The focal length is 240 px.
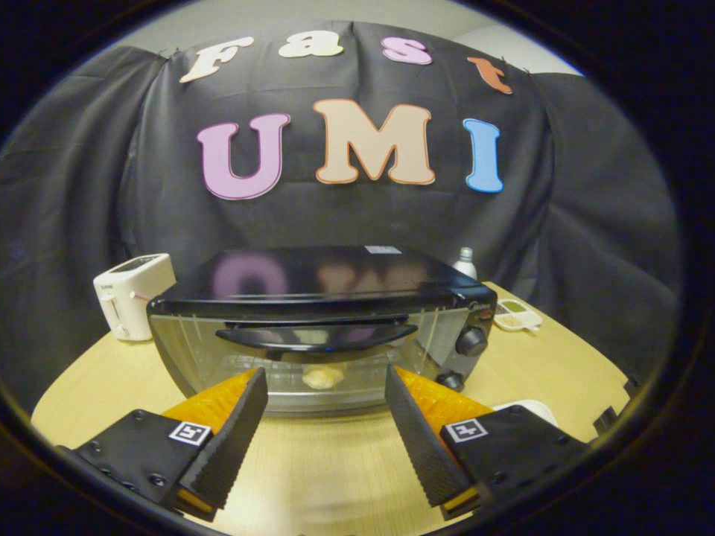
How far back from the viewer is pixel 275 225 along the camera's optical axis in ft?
2.17

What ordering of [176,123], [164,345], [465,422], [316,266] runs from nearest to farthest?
[465,422], [164,345], [316,266], [176,123]

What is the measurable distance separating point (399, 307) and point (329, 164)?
0.58 metres

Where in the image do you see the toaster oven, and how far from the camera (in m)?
(325, 286), 0.207 m

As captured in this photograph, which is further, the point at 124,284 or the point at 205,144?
the point at 205,144

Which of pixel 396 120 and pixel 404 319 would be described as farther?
pixel 396 120

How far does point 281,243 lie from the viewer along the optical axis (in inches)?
26.73

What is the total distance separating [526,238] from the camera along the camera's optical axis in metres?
0.77

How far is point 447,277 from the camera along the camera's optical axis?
9.62 inches

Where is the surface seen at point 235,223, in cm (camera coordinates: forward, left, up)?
(64.3, 35.4, 15.4)

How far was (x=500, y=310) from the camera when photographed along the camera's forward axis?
1.742 ft

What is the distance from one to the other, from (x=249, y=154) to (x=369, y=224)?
0.43m

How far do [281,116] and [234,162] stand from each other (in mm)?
212

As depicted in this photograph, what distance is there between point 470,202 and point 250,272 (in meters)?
0.71

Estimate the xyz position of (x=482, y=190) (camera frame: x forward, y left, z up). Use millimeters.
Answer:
(696, -419, 296)

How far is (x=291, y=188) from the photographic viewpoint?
2.078 ft

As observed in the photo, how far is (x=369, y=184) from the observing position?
656 mm

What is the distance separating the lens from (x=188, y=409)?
0.07 meters
